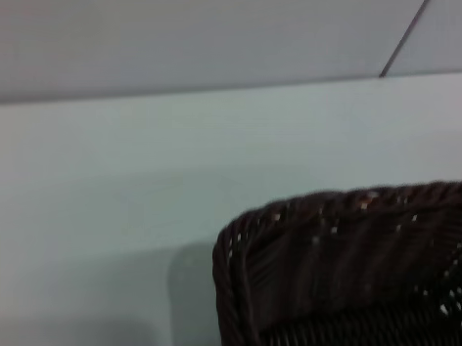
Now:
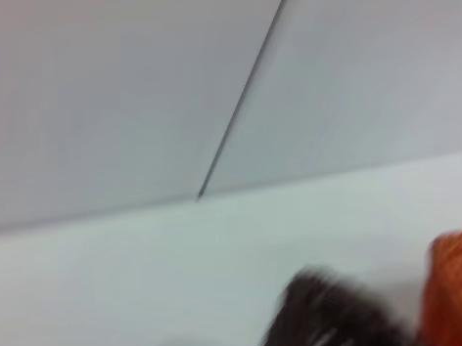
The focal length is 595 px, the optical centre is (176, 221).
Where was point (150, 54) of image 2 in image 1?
out of view
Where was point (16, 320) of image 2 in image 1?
[175, 189]
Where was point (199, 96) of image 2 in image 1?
out of view
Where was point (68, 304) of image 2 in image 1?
[223, 181]
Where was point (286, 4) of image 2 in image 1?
out of view
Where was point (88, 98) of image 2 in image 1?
out of view
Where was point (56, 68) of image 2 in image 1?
out of view
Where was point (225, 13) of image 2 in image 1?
out of view
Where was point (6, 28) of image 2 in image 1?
out of view
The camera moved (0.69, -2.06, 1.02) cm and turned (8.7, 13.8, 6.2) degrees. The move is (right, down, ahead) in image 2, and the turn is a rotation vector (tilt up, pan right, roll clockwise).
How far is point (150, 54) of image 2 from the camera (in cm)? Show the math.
Match in image 1: out of view, so can't triangulate
Depth ≈ 38.9 cm
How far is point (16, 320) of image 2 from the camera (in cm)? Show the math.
Match in image 1: (175, 189)
Lens distortion: small
Corrected for the turn = (175, 189) rotated by (-8.7, -13.8, -6.2) degrees = (30, 289)
Parallax in y = 289 - 320 = -31 px
Pixels from centre = 289 - 221 = 68 px
Depth = (focal length * move down - pixels from centre * move ahead) / parallax = (595 * (-2.06) - 68 * 1.02) / (-31) = (-1225.7 - 69.36) / (-31) = -1295.06 / (-31) = 41.8 cm
